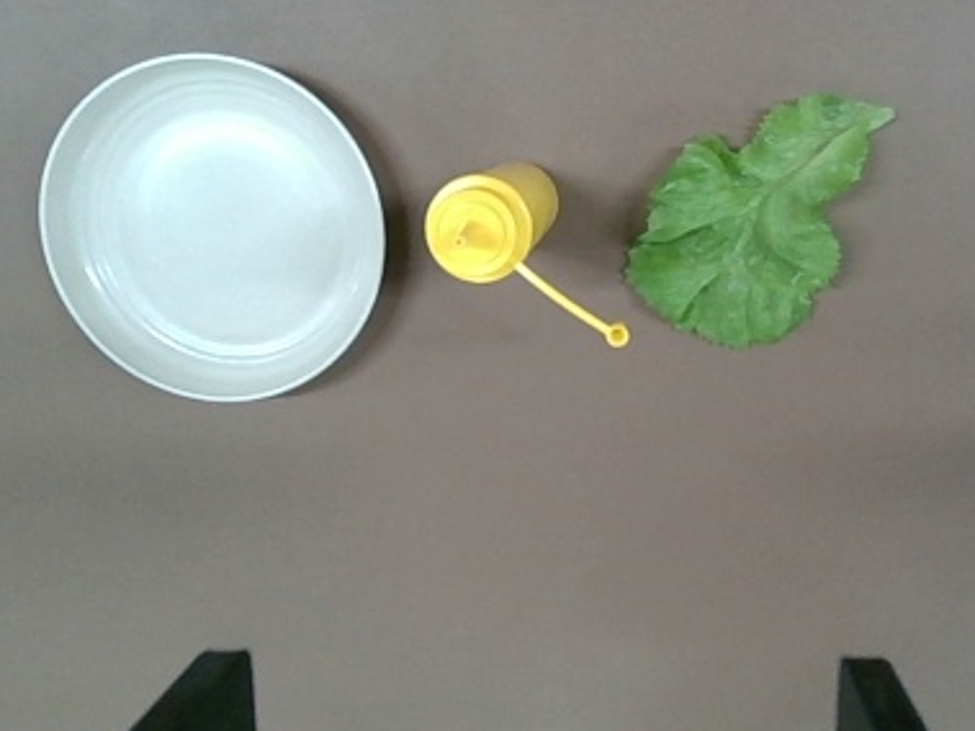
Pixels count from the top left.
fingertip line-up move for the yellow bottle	left by 4 cm, then up by 7 cm
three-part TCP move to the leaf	right by 8 cm, then up by 4 cm, then forward by 42 cm
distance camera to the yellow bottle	43 cm
